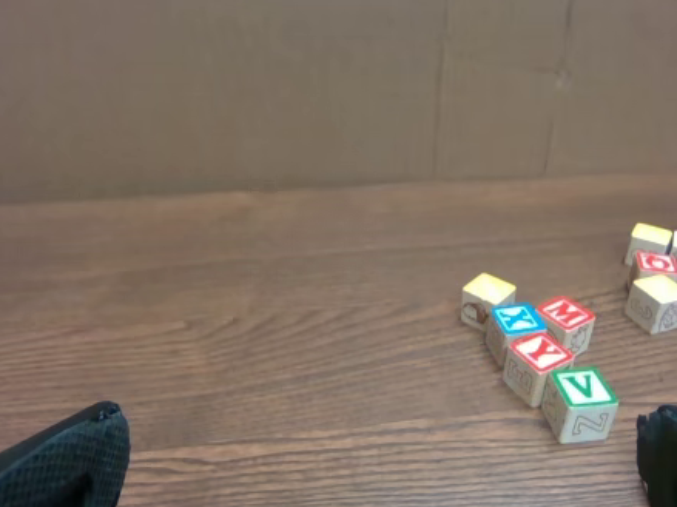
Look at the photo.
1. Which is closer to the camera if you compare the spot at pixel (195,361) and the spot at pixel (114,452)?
The spot at pixel (114,452)
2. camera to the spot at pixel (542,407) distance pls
29.9 cm
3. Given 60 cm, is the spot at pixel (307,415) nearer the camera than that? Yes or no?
Yes
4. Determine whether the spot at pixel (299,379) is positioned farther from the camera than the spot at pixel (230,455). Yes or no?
Yes
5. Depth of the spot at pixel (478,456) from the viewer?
27.7 cm
